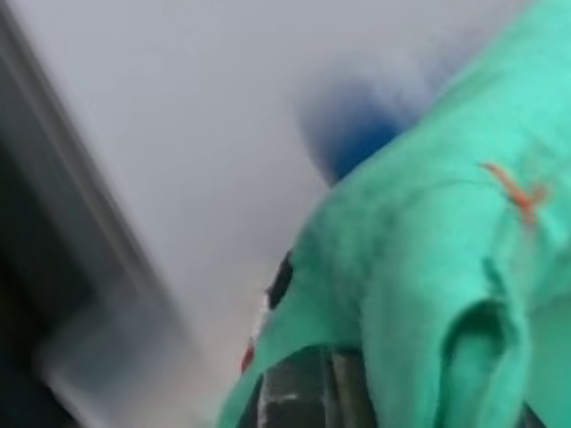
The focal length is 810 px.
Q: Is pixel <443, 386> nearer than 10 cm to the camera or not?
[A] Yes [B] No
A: [A] Yes
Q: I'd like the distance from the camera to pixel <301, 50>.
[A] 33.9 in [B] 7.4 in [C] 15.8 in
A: [A] 33.9 in
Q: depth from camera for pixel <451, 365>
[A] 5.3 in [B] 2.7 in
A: [B] 2.7 in
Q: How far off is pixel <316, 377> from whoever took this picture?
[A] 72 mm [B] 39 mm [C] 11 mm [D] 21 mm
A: [A] 72 mm
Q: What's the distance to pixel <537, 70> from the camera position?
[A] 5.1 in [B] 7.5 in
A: [A] 5.1 in
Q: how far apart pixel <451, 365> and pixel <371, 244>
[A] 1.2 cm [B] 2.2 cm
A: [B] 2.2 cm
